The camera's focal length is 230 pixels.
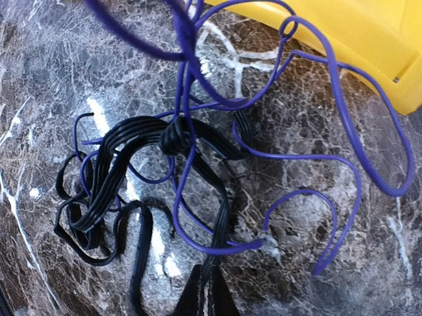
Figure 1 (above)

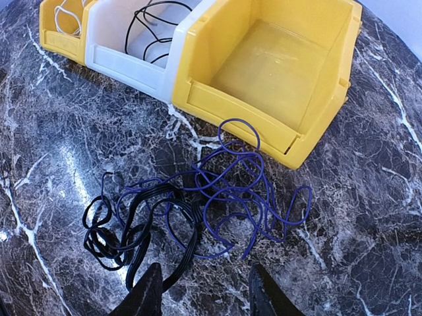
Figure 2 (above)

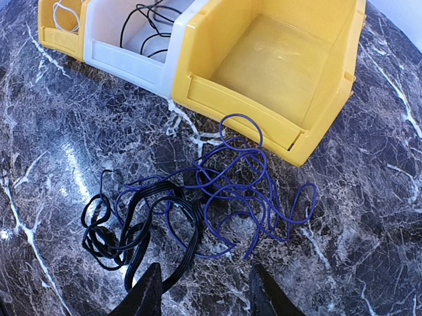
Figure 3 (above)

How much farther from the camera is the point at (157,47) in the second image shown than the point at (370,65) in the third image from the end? 17.4cm
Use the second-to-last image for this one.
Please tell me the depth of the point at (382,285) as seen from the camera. 15.5cm
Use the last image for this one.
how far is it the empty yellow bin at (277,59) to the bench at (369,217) 18.5cm
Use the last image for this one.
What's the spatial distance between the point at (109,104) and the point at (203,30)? 13.0cm
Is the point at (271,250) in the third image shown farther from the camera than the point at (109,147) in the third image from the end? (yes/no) yes
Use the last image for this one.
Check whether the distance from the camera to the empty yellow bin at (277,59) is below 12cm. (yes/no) no
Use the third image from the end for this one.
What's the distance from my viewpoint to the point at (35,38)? 16.4cm
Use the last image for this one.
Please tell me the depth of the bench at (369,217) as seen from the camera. 17.0cm
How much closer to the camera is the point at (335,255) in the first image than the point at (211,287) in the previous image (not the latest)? 7.7cm
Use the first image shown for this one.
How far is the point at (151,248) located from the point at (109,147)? 6.3cm
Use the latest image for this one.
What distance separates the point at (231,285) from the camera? 16.8cm
